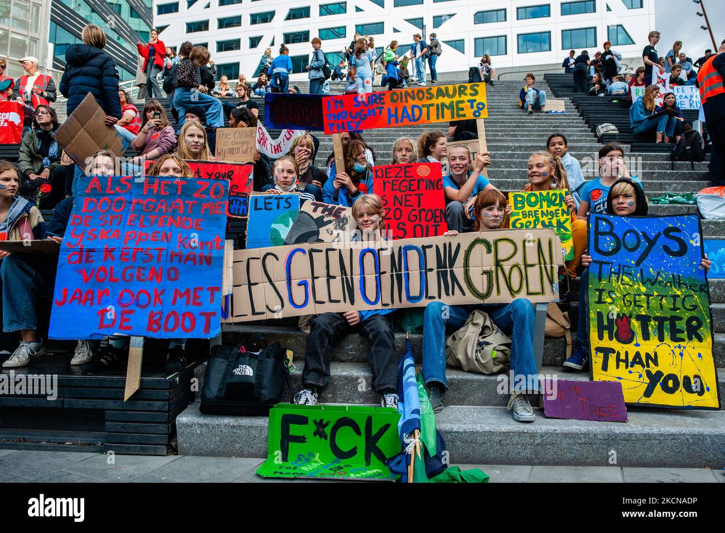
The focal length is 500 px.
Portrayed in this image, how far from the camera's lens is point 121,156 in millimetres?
5906

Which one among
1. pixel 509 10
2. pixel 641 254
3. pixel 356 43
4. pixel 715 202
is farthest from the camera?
pixel 509 10

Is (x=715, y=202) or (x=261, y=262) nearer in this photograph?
(x=261, y=262)

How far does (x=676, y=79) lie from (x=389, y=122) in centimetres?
1193

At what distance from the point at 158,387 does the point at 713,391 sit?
3.71 metres

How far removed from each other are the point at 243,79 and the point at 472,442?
44.9 feet

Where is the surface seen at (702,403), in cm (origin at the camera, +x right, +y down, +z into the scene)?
(225, 91, 330)

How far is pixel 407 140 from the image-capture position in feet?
17.7

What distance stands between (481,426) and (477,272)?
1151 millimetres

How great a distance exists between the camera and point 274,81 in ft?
43.0

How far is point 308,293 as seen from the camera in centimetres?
383

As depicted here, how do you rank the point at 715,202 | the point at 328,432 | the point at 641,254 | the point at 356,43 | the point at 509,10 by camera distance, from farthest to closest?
the point at 509,10
the point at 356,43
the point at 715,202
the point at 641,254
the point at 328,432

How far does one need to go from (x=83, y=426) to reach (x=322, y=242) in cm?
219

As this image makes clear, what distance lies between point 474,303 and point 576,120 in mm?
9578

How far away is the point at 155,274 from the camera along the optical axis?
11.8ft

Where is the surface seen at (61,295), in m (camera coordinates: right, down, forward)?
(-2.16, 0.21, 3.57)

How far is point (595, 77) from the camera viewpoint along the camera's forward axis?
1571 centimetres

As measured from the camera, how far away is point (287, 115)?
5.24 meters

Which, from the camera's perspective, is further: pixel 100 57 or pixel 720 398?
pixel 100 57

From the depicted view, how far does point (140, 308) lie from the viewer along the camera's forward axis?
3547mm

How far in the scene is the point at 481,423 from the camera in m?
3.16

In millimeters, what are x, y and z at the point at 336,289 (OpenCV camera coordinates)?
(-203, 180, 3826)

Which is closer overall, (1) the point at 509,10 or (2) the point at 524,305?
(2) the point at 524,305
